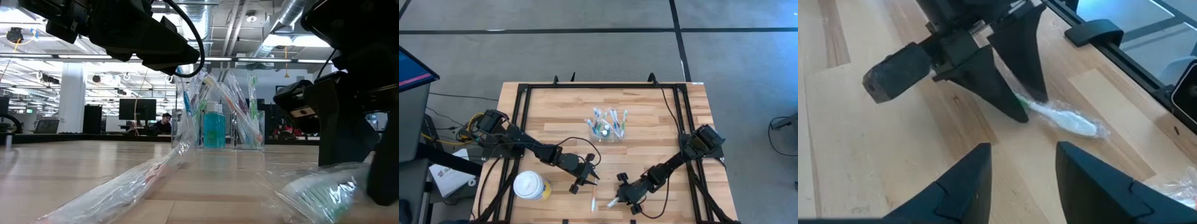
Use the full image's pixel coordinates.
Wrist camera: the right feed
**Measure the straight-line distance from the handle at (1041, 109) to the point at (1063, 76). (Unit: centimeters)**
4.7 centimeters

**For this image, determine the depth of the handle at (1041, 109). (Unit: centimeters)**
26.0 centimeters

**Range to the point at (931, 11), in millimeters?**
205 millimeters

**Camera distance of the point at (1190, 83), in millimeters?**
229 millimeters

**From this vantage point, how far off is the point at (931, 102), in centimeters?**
26.7 centimeters

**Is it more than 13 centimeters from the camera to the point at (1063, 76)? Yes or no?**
yes

